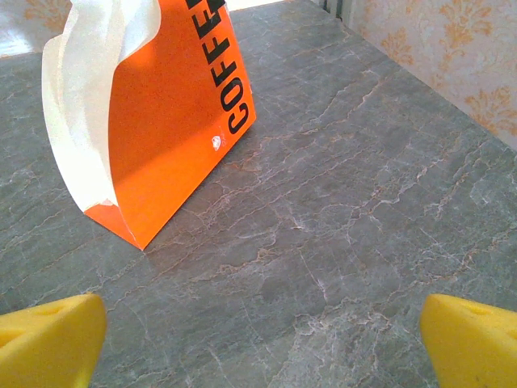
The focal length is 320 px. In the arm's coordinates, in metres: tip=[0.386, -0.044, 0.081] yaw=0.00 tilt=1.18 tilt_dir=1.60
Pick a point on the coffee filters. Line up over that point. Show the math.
Coffee filters: at (85, 89)
Going straight down, the gripper lands at: (274, 365)
Gap right in the image ≈ -0.077 m
Gap up in the image ≈ 0.091 m
Image right, in the arm's axes = (cos(yaw), sin(yaw)) = (cos(0.00), sin(0.00)) = (1.000, 0.000)
Image up, in the arm's axes = (-sin(yaw), cos(yaw)) = (0.000, 1.000)
Move = gap right · image right + gap up · image up = -0.077 · (1.000, 0.000) + 0.091 · (0.000, 1.000) = (-0.077, 0.091) m
Target = tip + move = (0.386, -0.044) + (-0.077, 0.091) = (0.309, 0.047) m
Distance to move = √((-0.077)² + 0.091²) = 0.119 m
Lined up before the move (within 0.02 m)? 0.119 ≥ 0.02, so no
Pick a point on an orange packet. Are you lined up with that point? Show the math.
Orange packet: at (174, 113)
Going straight down, the gripper lands at: (274, 365)
Gap right in the image ≈ -0.049 m
Gap up in the image ≈ 0.111 m
Image right, in the arm's axes = (cos(yaw), sin(yaw)) = (cos(0.00), sin(0.00)) = (1.000, 0.000)
Image up, in the arm's axes = (-sin(yaw), cos(yaw)) = (0.000, 1.000)
Move = gap right · image right + gap up · image up = -0.049 · (1.000, 0.000) + 0.111 · (0.000, 1.000) = (-0.049, 0.111) m
Target = tip + move = (0.386, -0.044) + (-0.049, 0.111) = (0.337, 0.067) m
Distance to move = √((-0.049)² + 0.111²) = 0.121 m
Lined up (within 0.02 m)? 0.121 ≥ 0.02, so no
